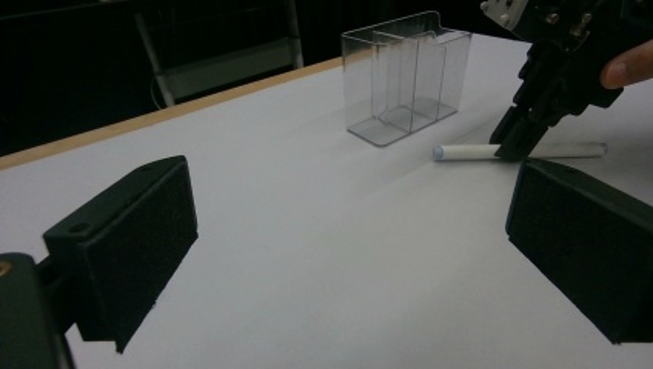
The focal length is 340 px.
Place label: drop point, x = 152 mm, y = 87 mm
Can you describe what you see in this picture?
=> A clear divided container stands on a white tabletop, with a white marker-like stick lying near it in the grip of another black gripper, and a person's finger at the right edge.
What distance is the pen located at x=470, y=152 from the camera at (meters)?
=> 0.304
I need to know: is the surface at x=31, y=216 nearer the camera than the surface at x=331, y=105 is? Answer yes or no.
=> yes
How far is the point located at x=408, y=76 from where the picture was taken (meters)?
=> 0.315
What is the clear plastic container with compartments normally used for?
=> Holding pens or small stationery
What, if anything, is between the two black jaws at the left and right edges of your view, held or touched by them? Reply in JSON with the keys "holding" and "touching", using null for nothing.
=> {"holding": null, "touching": null}
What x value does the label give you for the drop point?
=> The label gives an x value of 152 mm.
